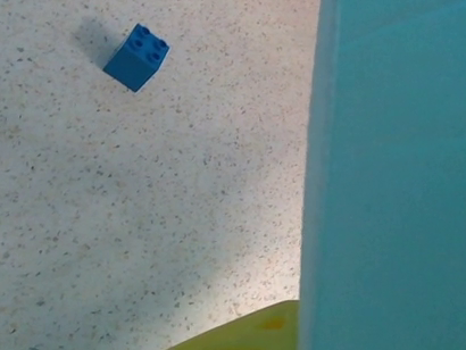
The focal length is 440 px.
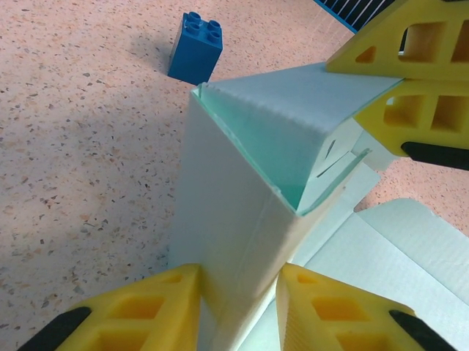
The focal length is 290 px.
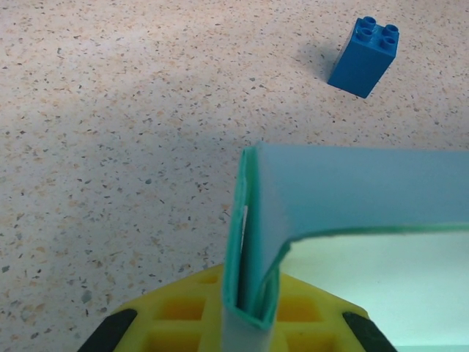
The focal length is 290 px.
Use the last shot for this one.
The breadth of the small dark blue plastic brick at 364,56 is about 0.03 metres.
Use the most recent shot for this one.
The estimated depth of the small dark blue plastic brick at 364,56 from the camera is 0.19 metres.
